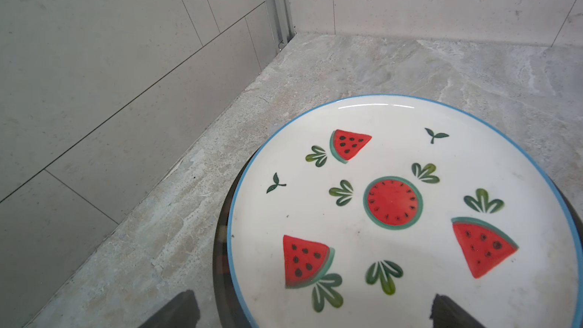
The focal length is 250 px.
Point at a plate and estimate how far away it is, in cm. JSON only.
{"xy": [391, 205], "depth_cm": 17.4}
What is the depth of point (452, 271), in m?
0.143
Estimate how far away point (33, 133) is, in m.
0.206
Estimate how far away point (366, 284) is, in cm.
14.5
